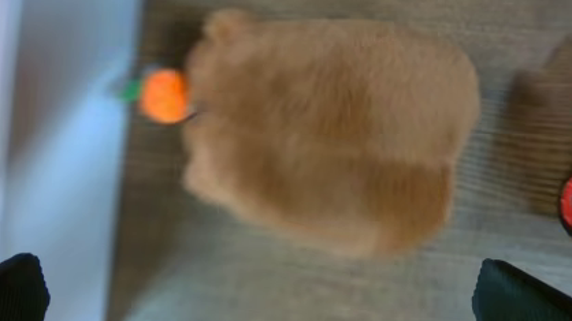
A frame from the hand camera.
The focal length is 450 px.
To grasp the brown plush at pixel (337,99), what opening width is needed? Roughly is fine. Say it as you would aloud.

Nine centimetres.

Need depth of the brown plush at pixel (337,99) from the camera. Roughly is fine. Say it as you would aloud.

Thirteen centimetres.

